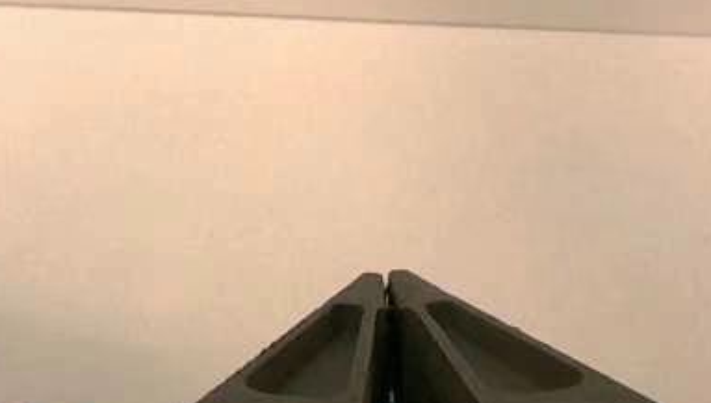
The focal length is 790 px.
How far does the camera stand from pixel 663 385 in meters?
0.473

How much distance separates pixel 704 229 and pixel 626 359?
4.54 inches

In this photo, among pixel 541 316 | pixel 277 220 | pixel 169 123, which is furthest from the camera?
pixel 169 123

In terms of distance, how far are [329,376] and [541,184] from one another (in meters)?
0.490

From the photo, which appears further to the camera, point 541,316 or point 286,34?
point 286,34

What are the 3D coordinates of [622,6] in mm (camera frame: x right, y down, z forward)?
(218, -160, 638)

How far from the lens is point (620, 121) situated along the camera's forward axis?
23.44 inches

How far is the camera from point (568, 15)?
25.68 inches

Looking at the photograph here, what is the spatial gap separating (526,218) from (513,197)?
0.020 metres

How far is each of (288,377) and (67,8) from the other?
2.351ft

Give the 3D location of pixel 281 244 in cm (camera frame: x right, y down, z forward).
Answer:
(-5.2, 2.9, 55.5)

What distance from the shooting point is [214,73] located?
66.1 centimetres

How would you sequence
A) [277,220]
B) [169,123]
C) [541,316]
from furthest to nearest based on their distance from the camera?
1. [169,123]
2. [277,220]
3. [541,316]

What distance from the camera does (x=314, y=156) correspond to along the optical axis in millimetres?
599

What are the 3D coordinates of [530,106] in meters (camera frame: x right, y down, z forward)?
(0.135, -0.074, 0.613)

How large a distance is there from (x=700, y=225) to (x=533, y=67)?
0.183 m

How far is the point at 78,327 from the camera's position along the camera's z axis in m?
0.529

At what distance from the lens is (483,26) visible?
0.671 meters

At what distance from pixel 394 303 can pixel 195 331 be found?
1.357 feet

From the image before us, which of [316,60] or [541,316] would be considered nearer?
[541,316]

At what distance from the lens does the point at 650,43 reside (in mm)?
643

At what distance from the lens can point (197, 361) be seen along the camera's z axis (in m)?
0.508

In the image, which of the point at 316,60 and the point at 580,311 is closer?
the point at 580,311
